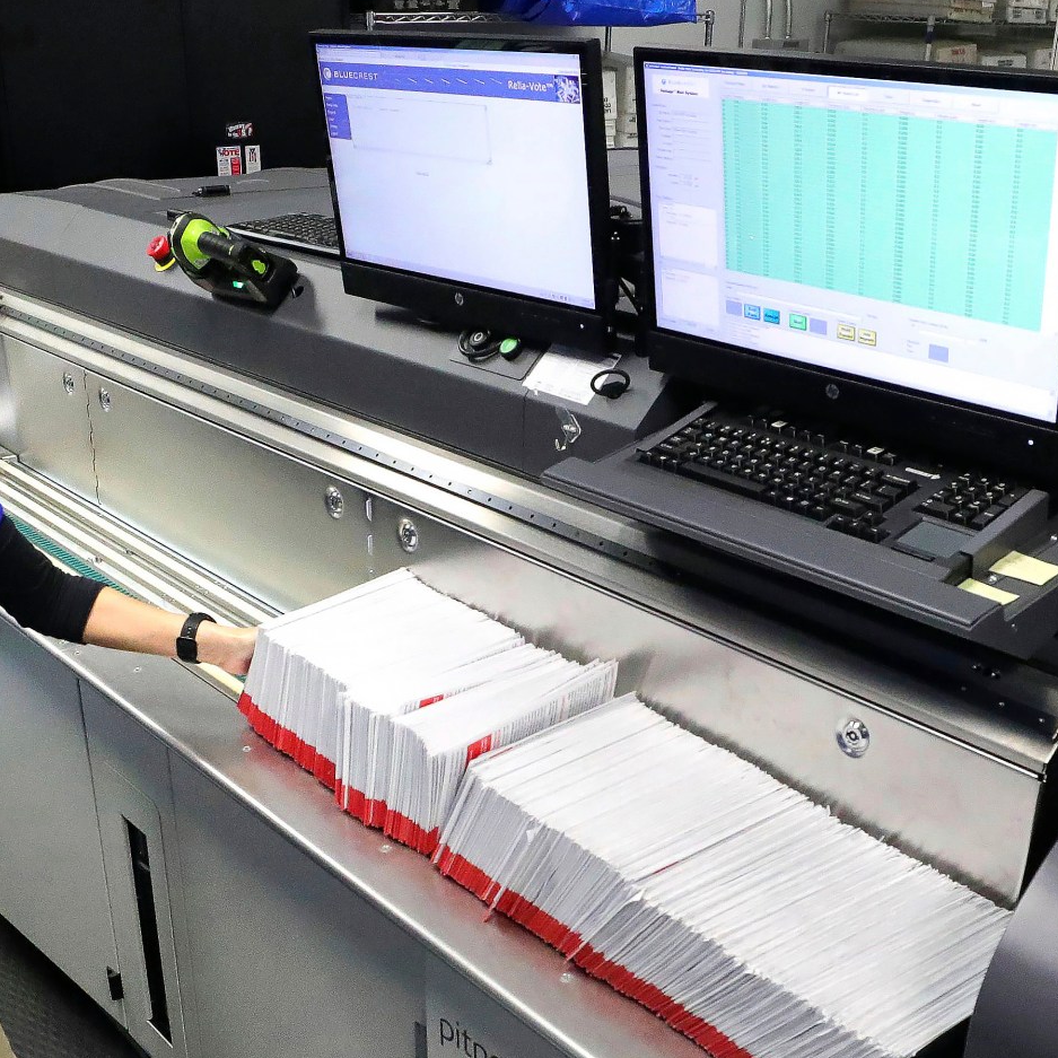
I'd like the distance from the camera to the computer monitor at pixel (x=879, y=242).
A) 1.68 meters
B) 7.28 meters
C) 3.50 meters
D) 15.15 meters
A
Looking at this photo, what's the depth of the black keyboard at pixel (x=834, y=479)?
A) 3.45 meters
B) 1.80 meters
B
